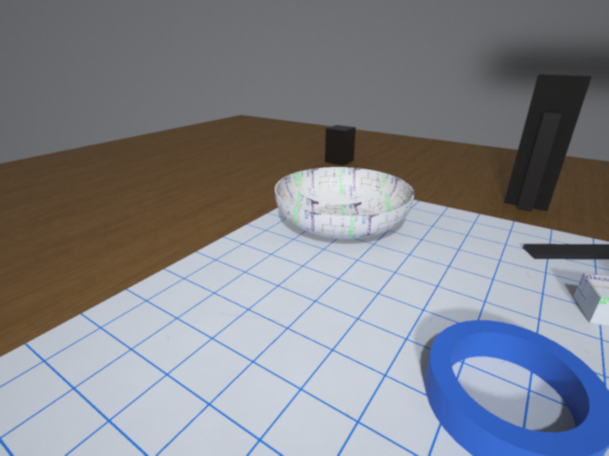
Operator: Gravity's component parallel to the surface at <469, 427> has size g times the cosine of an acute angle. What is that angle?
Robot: 0°
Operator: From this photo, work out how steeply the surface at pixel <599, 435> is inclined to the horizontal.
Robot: 0°
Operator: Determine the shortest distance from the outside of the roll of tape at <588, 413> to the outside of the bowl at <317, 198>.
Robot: 149 mm
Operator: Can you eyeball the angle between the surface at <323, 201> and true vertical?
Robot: 62°
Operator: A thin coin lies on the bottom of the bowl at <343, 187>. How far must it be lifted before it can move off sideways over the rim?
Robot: 45 mm
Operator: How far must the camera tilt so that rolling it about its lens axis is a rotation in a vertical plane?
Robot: 27°
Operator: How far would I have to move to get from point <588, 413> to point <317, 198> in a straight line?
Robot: 384 mm
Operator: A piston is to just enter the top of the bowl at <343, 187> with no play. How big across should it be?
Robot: 170 mm
